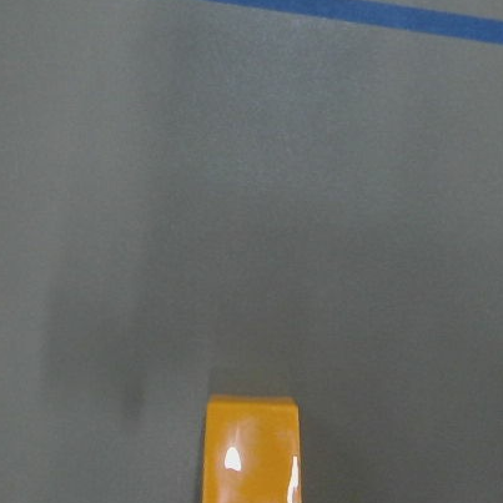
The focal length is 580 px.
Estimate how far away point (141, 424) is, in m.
0.215
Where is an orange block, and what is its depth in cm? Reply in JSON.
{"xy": [250, 467], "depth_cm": 18.0}
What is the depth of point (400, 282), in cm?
22.1
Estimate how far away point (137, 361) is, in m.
0.218
